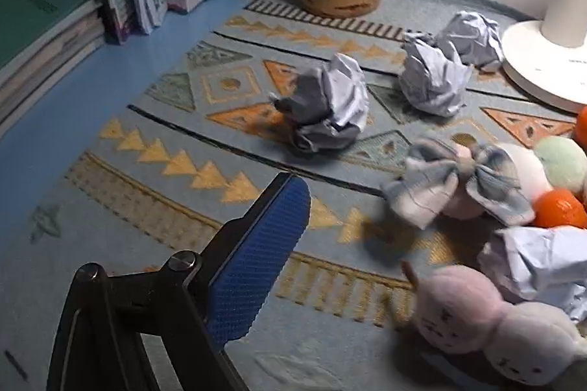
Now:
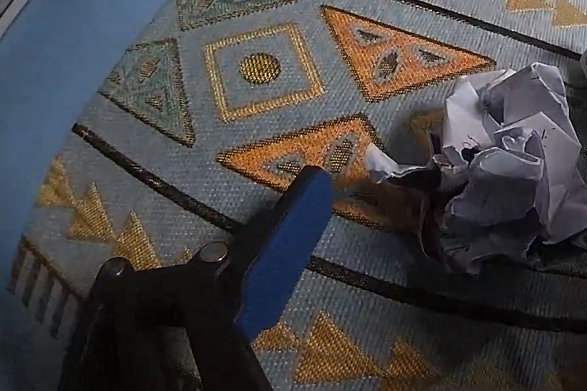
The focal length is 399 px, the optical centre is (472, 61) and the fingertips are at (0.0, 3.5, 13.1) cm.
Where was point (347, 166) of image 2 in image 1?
[266, 118]
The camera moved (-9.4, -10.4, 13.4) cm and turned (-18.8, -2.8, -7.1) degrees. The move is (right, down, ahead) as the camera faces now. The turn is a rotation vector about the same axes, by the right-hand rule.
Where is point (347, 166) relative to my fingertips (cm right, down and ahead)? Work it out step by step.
Same point in image 1: (266, 118)
Lens distortion: significant, but it mostly cancels in the depth
Without the rotation = (266, 118) rotated by (18.8, 2.8, 7.1) degrees = (290, -38)
Disparity in y = -38 - 166 = -204 px
Pixels from centre = -38 - 61 = -99 px
Depth = (focal length * move down - pixels from centre * move ahead) / disparity = (399 * (-10.4) - (-99) * 13.4) / (-204) = (-4149.6 - (-1326.6)) / (-204) = -2823 / (-204) = 13.8 cm
Right of the camera ~ -4.6 cm
Down from the camera ~ 3.9 cm
Offset = (right, down, depth) - fingertips = (-4.6, 3.9, 13.8) - (0.0, 3.5, 13.1) = (-4.6, 0.4, 0.7) cm
Would closing now pinch that exact spot? maybe
